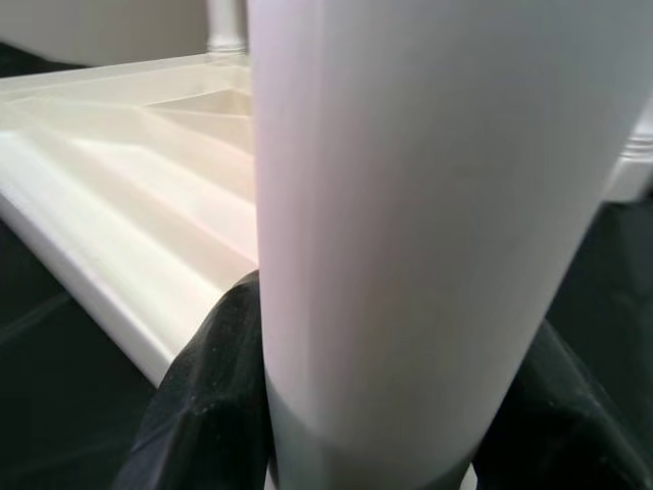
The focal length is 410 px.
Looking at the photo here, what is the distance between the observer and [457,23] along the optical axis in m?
0.041

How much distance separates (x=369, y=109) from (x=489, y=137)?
0.014 m

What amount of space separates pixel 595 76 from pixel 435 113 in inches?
0.70

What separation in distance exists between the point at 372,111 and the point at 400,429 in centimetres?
4.1

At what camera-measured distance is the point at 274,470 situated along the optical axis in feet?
0.220

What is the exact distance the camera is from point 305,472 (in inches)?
2.43

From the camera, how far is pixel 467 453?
6.0 cm

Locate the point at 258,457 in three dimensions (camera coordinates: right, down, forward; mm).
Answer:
(-10, 32, 60)

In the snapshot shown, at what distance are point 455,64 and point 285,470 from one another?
6.2cm

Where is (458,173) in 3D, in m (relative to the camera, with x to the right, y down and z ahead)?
(0.015, -0.008, 0.048)

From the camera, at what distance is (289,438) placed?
0.202ft

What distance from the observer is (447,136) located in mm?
46

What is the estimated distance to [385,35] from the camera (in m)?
0.043

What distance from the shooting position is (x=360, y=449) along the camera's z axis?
0.185 ft

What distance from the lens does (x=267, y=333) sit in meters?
0.060

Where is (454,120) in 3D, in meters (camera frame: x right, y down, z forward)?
(0.014, -0.013, 0.045)
